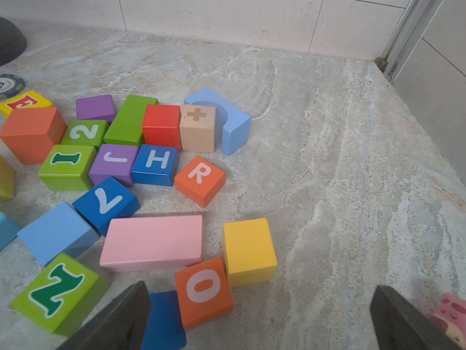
Q: What distance is the cube at (x=58, y=299) from the camera at, in centimeters?
A: 12.4 centimeters
Q: Determine the left-right offset of the plain pink block at (x=146, y=242) from the fingertips. Measure in centimeters.
A: 7.4 centimeters left
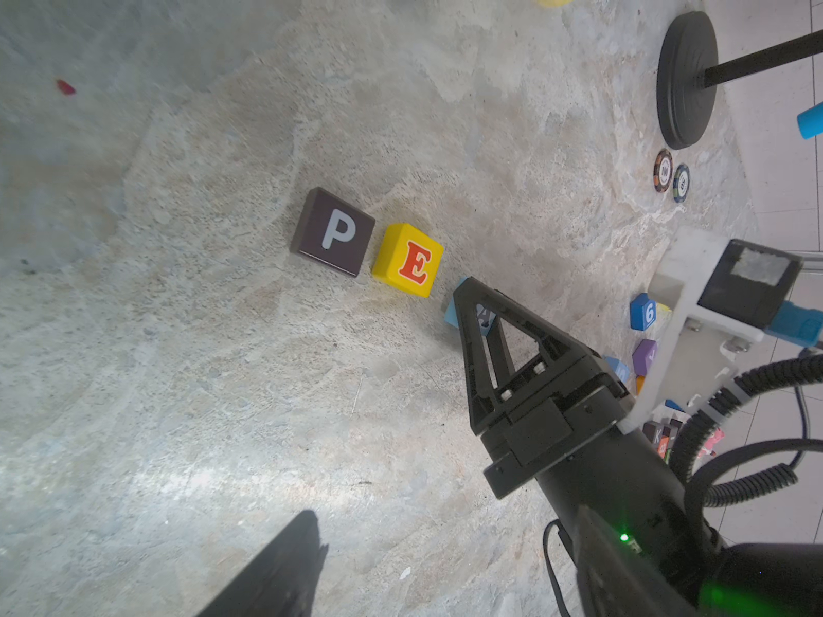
Q: What distance is the cube at (x=637, y=322) from the camera at, in centimeters?
A: 38.1 centimeters
Q: Determine the left-right offset of the block at (x=407, y=264) from the fingertips. Measure in centimeters.
A: 2.2 centimeters left
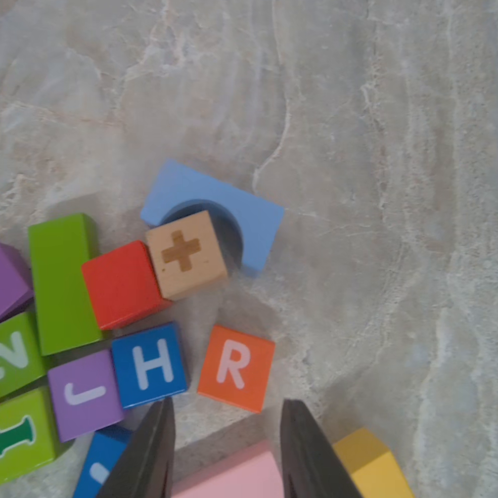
Q: What distance is the plain pink block from the camera at, in centimeters?
A: 14.6 centimeters
Q: Determine the left-right offset of the plain pink block from the fingertips. Measure in centimeters.
A: 0.7 centimeters right
